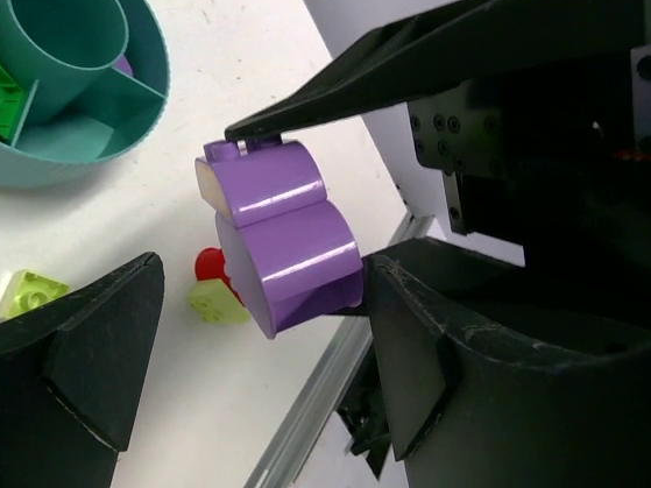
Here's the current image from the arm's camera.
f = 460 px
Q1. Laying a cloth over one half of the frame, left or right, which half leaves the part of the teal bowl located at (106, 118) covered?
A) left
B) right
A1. A)

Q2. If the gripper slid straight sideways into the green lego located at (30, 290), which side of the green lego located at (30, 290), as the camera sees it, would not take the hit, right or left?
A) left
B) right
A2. A)

